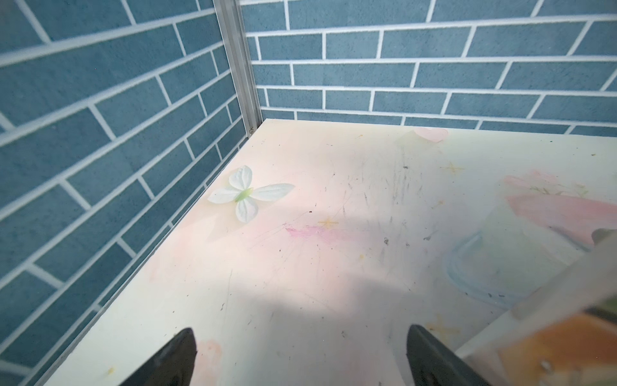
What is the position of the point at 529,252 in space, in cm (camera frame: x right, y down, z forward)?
(22.1, 3.8, 20.8)

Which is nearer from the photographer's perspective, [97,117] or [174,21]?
[97,117]

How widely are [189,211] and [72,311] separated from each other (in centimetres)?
15.0

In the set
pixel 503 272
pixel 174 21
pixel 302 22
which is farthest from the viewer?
pixel 302 22

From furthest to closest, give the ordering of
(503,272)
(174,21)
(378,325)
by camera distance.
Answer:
(174,21) > (503,272) > (378,325)

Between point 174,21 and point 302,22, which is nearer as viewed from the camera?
point 174,21

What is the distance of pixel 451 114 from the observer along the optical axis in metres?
0.385

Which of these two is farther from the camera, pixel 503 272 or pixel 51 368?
pixel 51 368

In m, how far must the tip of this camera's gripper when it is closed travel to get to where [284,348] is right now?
0.093

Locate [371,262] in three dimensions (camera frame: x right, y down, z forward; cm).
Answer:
(7.0, 4.8, 21.4)

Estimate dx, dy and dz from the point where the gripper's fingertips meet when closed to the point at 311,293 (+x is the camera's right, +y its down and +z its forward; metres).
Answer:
(0.011, 0.020, 0.104)

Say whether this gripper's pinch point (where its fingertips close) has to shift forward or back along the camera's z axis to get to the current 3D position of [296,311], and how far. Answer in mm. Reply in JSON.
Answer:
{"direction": "forward", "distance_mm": 95}

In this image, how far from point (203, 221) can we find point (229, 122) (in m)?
0.246

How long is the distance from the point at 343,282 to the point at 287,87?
0.389 m

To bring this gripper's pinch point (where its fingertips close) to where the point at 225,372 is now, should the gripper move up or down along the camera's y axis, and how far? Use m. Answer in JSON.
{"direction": "down", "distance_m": 0.063}

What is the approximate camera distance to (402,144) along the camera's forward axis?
0.350 meters

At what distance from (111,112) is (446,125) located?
50.5 cm

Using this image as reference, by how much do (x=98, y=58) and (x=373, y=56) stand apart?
14.61 inches

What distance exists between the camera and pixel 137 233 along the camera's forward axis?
0.289 metres

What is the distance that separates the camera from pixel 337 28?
0.355m

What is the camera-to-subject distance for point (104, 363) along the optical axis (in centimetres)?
17.4

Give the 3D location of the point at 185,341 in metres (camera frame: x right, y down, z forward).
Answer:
(-0.045, 0.048, 0.085)

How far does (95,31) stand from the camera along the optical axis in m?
0.216

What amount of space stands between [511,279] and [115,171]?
0.419 metres

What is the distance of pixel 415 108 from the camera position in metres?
0.396

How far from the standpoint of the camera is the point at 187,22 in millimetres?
315

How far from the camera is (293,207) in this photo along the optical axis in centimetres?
27.6
